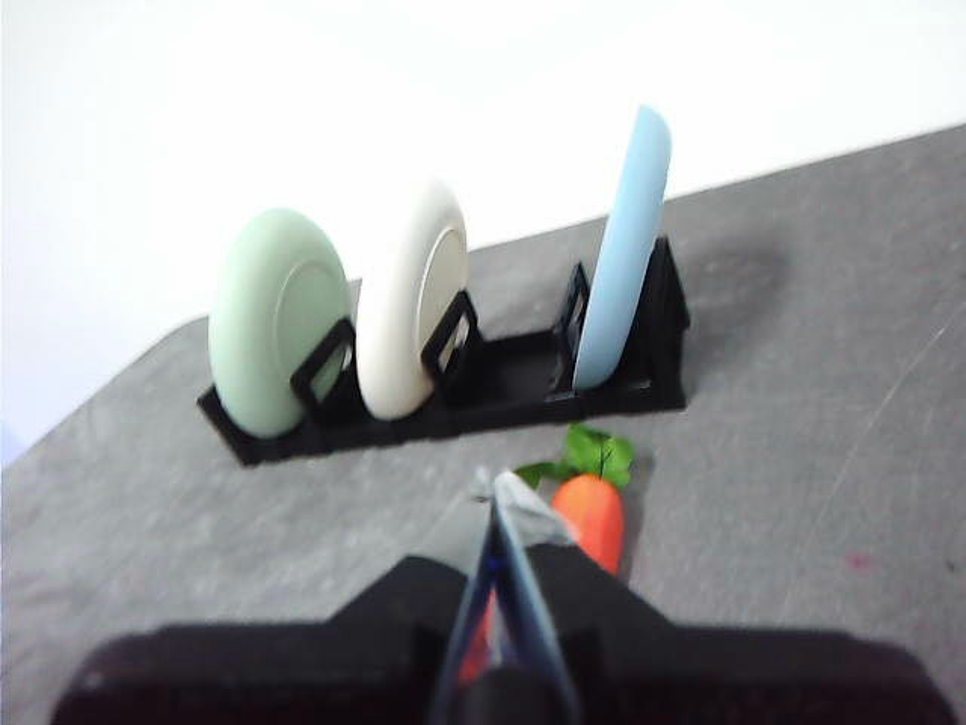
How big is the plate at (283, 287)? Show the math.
True span ~ 17.7 cm
Edge pixels: (229, 414), (315, 224)
Span in pixels = sqrt((315 - 229)**2 + (414 - 224)**2) = 209 px
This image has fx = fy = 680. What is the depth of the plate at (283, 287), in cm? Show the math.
Depth = focal length * true span / span in pixels = 680 * 17.7 / 209 = 57.6 cm
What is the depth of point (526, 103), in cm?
75.7
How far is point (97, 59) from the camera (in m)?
0.866
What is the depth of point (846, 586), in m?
0.314
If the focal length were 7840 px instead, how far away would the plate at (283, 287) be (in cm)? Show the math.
Depth = focal length * true span / span in pixels = 7840 * 17.7 / 209 = 664.0 cm
